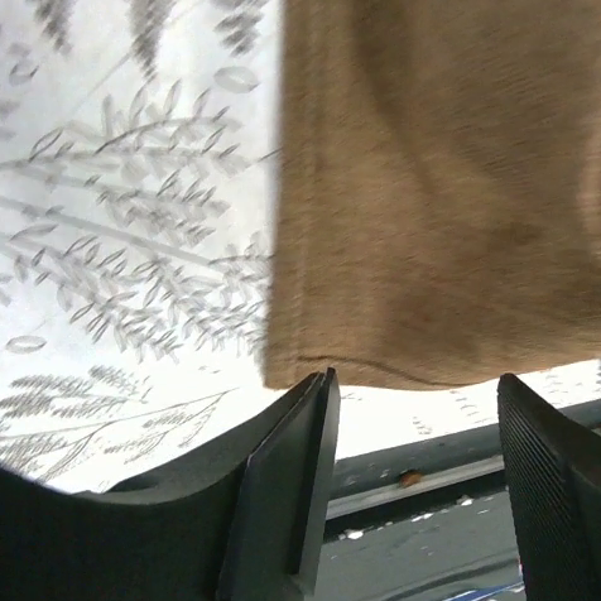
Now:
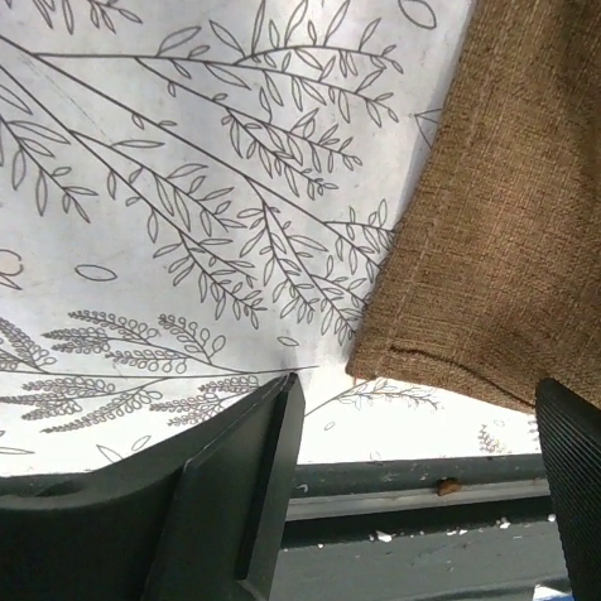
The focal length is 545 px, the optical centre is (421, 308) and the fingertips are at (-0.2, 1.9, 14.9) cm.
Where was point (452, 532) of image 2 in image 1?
[417, 517]
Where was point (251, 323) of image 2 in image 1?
[172, 360]
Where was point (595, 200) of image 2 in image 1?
[434, 194]
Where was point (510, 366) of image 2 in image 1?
[406, 353]
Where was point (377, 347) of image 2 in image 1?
[284, 359]
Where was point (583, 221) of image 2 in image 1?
[433, 214]
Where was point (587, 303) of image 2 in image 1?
[451, 282]
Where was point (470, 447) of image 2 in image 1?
[411, 435]
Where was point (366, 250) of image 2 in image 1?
[254, 277]
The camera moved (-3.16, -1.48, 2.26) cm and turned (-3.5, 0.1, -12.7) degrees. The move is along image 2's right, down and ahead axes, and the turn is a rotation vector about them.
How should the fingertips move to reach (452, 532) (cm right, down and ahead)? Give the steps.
Match in image 1: (417, 517)
Lens distortion: small
With the camera's turn undone = (417, 517) rotated by (3.5, -0.1, 12.7) degrees = (375, 474)
Disparity in x = 375 - 452 = -77 px
Pixels from centre = 375 - 421 = -46 px
Depth = (focal length × move right - pixels from centre × move ahead) / disparity = (545 × (-3.16) - (-46) × 2.26) / (-77) = (-1722.2 - (-103.96)) / (-77) = -1618.24 / (-77) = 21.0 cm
Right of the camera = (x - centre x) × depth / focal length = (452 - 421) × 21.0 / 545 = 1.2 cm
Down from the camera = (y - centre y) × depth / focal length = (532 - 308) × 21.0 / 545 = 8.6 cm
From the fingertips = (right, down, depth) - fingertips = (1.2, 8.6, 21.0) - (-0.2, 1.9, 14.9) = (1.4, 6.7, 6.1) cm
Between the fingers? no
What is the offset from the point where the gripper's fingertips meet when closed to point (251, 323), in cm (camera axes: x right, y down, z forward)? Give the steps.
Match in image 1: (172, 360)
Lens distortion: small
With the camera's turn undone = (172, 360) rotated by (3.5, -0.1, 12.7) degrees = (169, 271)
Disparity in x = 169 - 251 = -82 px
Pixels from centre = 169 - 421 = -252 px
Depth = (focal length × move right - pixels from centre × move ahead) / disparity = (545 × (-3.16) - (-252) × 2.26) / (-82) = (-1722.2 - (-569.52)) / (-82) = -1152.68 / (-82) = 14.1 cm
Right of the camera = (x - centre x) × depth / focal length = (251 - 421) × 14.1 / 545 = -4.4 cm
Down from the camera = (y - centre y) × depth / focal length = (323 - 308) × 14.1 / 545 = 0.4 cm
From the fingertips = (right, down, depth) - fingertips = (-4.4, 0.4, 14.1) - (-0.2, 1.9, 14.9) = (-4.2, -1.5, -0.8) cm
Between the fingers? maybe
